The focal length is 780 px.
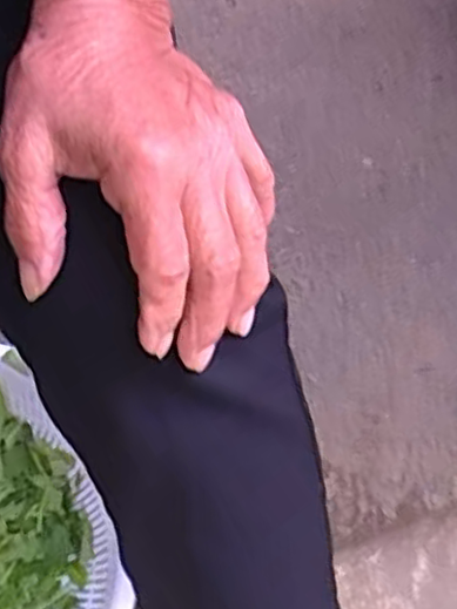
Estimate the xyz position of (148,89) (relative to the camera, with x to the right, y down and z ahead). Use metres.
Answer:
(-0.030, -0.081, 0.290)

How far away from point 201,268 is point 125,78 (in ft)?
0.253

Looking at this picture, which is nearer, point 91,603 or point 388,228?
point 91,603

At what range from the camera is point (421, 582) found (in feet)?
2.053

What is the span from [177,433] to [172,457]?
12mm

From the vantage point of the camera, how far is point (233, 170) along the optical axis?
30.8 centimetres

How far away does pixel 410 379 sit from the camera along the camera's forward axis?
2.289ft

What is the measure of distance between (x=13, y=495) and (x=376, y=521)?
28.4 centimetres

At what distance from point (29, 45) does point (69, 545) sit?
425mm

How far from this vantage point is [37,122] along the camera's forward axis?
0.942 ft

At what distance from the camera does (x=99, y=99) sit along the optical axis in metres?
0.284

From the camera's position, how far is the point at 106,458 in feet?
1.310

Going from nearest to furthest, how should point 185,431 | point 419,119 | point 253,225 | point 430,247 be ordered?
point 253,225, point 185,431, point 430,247, point 419,119

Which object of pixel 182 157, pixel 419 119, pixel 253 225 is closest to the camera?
pixel 182 157

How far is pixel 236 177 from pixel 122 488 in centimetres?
18.1

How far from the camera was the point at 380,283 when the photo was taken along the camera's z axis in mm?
734

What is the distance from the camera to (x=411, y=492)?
0.656 metres

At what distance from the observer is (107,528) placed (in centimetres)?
61.4

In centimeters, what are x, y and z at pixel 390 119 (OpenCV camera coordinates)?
(17.5, -20.0, 82.4)

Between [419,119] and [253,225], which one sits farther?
[419,119]

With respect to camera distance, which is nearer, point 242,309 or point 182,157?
point 182,157

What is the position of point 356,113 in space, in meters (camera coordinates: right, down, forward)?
(0.138, -0.206, 0.823)

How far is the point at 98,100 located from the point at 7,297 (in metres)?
0.110
